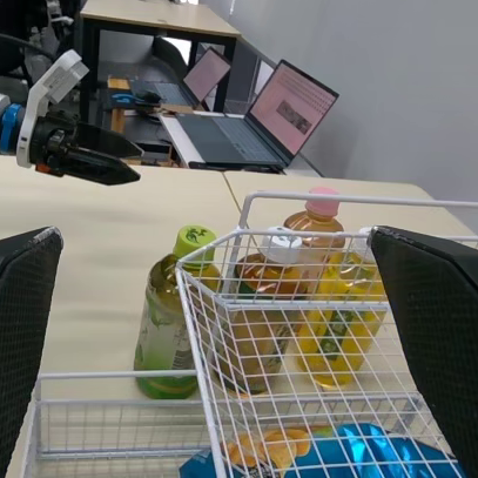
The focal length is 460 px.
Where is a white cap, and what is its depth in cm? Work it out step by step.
Location: (282, 249)
Endpoints: (262, 242), (303, 249)
Apparent size = √((303 - 262)² + (249 - 242)²) = 42 px
True size ≈ 3.1 cm
Distance = focal length × true size / apparent size = 460 × 3.1 / 42 = 34.0 cm
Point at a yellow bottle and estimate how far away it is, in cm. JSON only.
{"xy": [337, 337], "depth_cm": 39.1}
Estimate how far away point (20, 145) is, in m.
0.41
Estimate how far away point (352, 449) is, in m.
0.25
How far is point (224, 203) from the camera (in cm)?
70.9
